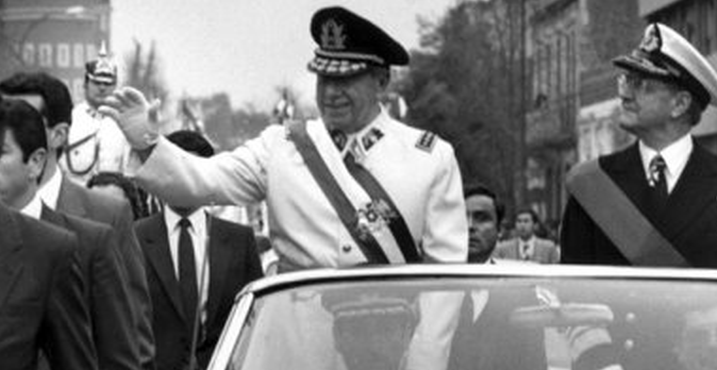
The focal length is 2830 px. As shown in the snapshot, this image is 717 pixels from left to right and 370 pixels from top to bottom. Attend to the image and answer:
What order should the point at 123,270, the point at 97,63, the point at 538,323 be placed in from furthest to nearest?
the point at 97,63 > the point at 123,270 > the point at 538,323

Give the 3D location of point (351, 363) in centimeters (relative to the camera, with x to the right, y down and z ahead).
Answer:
(-2, 45, 723)

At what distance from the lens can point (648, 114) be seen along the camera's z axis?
10.1m

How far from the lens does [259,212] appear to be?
99.4 feet

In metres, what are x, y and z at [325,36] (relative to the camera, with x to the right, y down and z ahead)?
(-0.11, -0.52, 9.87)

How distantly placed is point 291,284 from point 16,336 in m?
0.73

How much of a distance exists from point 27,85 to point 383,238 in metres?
1.39

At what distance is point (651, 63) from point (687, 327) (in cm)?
301

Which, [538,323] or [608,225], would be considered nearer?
[538,323]

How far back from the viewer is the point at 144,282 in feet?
31.9

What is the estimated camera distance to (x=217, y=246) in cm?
1296

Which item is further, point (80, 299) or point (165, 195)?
point (165, 195)

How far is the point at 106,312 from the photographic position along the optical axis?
8.15 m

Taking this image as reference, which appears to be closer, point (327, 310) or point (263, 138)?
point (327, 310)

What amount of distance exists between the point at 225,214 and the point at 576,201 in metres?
12.5

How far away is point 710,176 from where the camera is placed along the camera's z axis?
392 inches

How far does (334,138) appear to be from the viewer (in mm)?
9818

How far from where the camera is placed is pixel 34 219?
24.8ft

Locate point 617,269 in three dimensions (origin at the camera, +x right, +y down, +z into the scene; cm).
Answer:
(69, 22, 749)

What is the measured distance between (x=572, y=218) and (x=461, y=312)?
2852 millimetres

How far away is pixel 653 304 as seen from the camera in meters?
7.29

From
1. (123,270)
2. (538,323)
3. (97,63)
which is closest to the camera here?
(538,323)

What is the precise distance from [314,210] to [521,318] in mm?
2490
